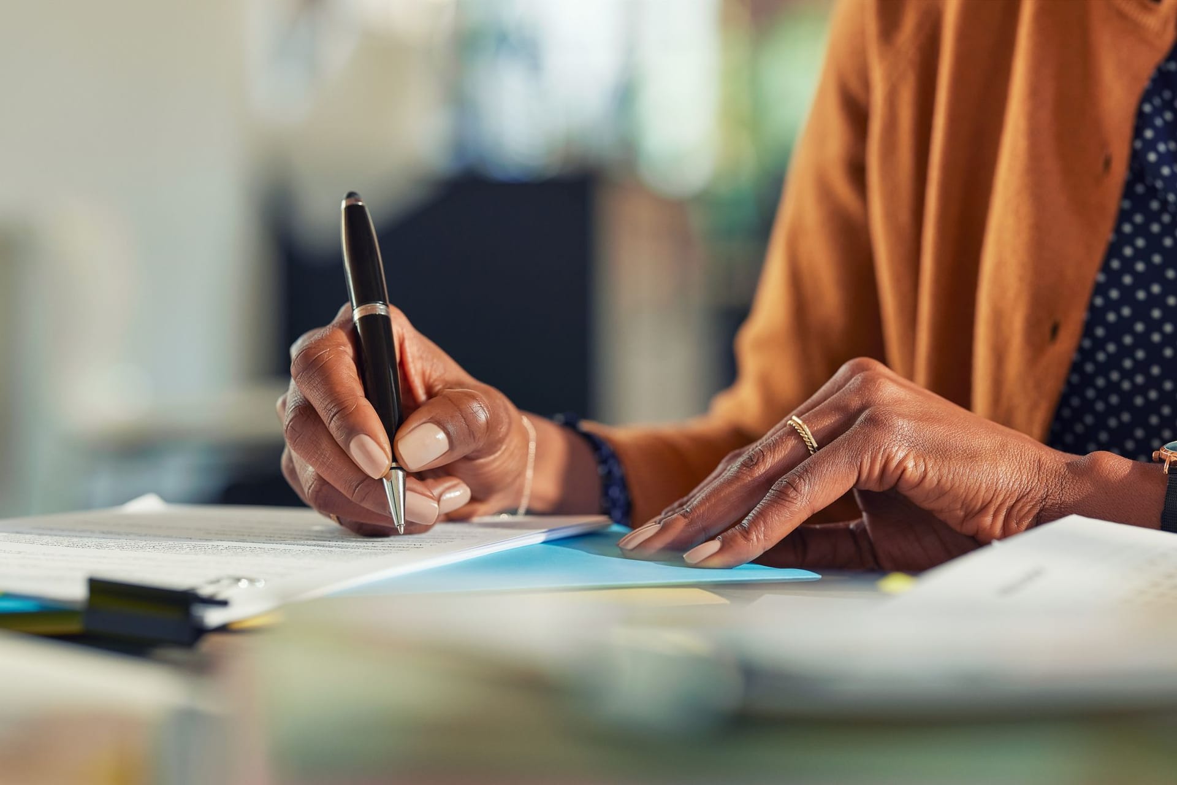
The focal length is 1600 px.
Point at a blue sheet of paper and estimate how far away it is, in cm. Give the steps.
Location: (569, 572)
Edge pixels: (346, 593), (819, 576)
Apparent size = sqrt((819 - 346)^2 + (593 - 576)^2) = 473 px
Actual size: about 16.6 cm
Distance from the camera = focal length * actual size / apparent size = 1600 * 16.6 / 473 = 56.2 cm
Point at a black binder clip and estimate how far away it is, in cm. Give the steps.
Location: (153, 609)
Edge pixels: (83, 618), (264, 582)
Apparent size = sqrt((264 - 83)^2 + (618 - 582)^2) = 185 px
Actual size: about 5.6 cm
Distance from the camera = focal length * actual size / apparent size = 1600 * 5.6 / 185 = 48.4 cm
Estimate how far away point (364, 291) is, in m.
0.68
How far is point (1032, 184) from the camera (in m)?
0.78
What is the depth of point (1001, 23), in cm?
82.5
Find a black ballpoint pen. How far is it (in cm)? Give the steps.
Location: (373, 336)
Edge pixels: (352, 191), (404, 532)
Apparent size = sqrt((404 - 352)^2 + (532 - 191)^2) = 345 px
Actual size: about 14.3 cm
Distance from the camera = focal length * actual size / apparent size = 1600 * 14.3 / 345 = 66.3 cm
